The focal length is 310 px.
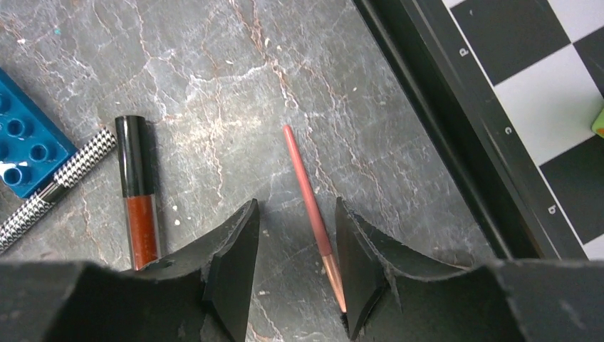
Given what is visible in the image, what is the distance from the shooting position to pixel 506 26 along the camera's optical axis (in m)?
0.120

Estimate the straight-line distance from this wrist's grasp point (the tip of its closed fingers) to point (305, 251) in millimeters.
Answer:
24

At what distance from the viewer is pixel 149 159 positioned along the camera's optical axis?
0.487 ft

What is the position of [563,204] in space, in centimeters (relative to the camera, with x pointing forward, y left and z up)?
(11.9, -10.2, -1.3)

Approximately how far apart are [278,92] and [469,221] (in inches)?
4.59

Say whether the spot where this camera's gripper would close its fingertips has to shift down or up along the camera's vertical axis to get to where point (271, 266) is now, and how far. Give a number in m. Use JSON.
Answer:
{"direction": "down", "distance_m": 0.030}

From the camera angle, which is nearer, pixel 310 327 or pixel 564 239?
pixel 564 239

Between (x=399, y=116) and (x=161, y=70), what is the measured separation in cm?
12.3

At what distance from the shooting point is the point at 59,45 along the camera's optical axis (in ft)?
0.510

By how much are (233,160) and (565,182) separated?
0.142m

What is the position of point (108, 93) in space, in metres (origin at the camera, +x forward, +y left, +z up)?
(0.155, 0.098, 0.040)

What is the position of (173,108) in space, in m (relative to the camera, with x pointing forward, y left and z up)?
(0.156, 0.064, 0.032)

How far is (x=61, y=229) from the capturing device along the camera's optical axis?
0.506 ft

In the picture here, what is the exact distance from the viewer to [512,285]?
32 millimetres

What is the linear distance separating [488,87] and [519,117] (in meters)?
0.017

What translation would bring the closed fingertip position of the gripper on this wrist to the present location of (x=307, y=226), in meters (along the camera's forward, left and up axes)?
(0.006, -0.005, -0.011)

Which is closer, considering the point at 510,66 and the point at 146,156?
the point at 510,66

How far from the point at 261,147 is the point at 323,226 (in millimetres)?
51

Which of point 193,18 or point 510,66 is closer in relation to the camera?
point 510,66

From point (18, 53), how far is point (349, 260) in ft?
0.624

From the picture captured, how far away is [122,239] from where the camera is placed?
0.154 m

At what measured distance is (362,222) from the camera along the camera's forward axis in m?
0.111

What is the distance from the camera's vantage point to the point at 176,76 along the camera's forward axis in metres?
0.156

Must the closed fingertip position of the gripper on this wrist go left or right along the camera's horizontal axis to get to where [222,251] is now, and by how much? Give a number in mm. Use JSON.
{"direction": "left", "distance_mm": 20}

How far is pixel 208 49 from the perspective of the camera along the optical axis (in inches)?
6.15
